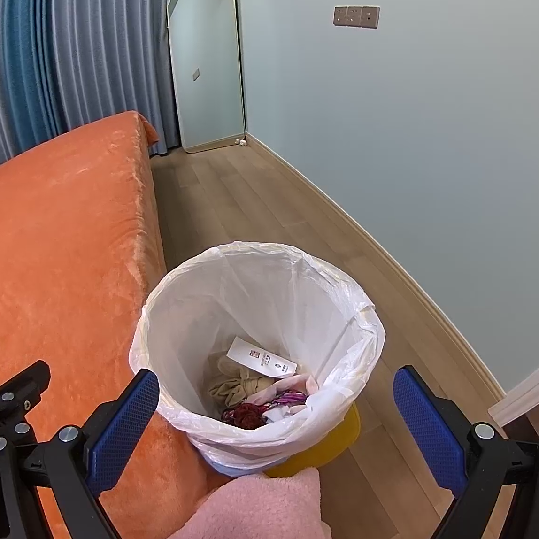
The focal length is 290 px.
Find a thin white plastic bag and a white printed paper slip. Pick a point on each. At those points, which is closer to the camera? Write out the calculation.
Thin white plastic bag: at (257, 266), depth: about 38.7 cm
White printed paper slip: at (261, 357), depth: about 44.9 cm
Comparison: 38.7 < 44.9
Closer: thin white plastic bag
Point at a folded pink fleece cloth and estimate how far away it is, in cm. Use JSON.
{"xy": [257, 525], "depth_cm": 18.1}
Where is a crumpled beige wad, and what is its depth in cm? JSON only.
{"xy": [235, 384], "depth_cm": 44.5}
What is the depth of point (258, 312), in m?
0.439
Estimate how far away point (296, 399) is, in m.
0.435
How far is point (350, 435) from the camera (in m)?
0.452
